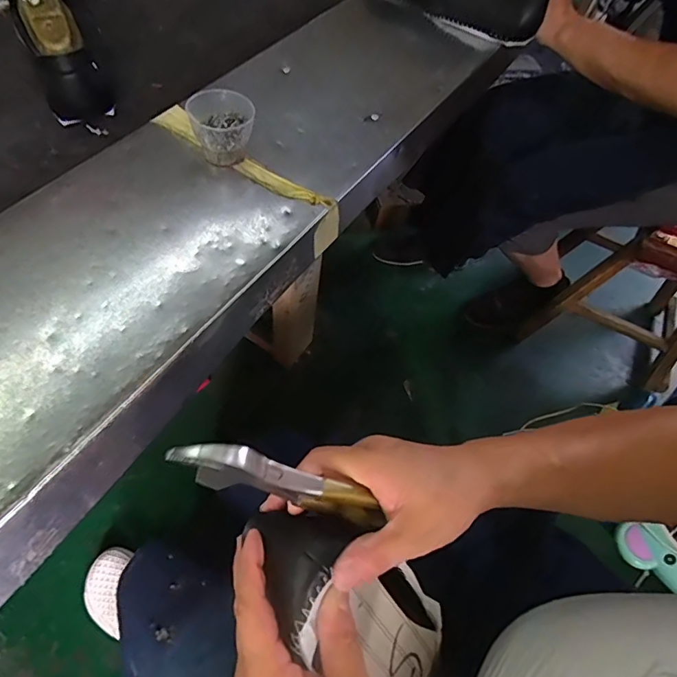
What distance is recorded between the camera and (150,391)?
366mm

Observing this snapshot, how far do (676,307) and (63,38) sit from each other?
150.5cm

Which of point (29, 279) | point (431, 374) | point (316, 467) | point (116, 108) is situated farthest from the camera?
point (431, 374)

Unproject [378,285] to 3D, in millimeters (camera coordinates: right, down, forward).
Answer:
(108, -143, 1279)

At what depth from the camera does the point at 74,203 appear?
0.443 meters

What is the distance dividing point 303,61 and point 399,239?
32.03 inches

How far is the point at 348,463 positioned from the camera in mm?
311

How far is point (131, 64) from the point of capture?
63.7 cm

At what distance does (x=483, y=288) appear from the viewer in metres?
1.371

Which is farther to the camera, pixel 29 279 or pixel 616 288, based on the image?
pixel 616 288

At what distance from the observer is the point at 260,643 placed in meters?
0.267

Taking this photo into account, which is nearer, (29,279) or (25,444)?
(25,444)

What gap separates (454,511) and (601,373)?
3.782 feet

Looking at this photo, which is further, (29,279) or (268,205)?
(268,205)

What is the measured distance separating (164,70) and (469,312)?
0.889 m

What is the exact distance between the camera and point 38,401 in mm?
353

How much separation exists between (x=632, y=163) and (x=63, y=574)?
1.290 metres

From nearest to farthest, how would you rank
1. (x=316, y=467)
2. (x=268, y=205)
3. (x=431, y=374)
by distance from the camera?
(x=316, y=467)
(x=268, y=205)
(x=431, y=374)

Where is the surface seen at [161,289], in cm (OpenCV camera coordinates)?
(-15.3, -4.2, 41.1)

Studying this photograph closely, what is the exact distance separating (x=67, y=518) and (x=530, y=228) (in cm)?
86.8

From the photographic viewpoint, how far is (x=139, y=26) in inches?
26.55

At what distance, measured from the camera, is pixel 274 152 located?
1.687 feet

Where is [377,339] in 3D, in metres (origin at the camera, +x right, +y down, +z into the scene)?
(0.098, 0.003, 1.203)
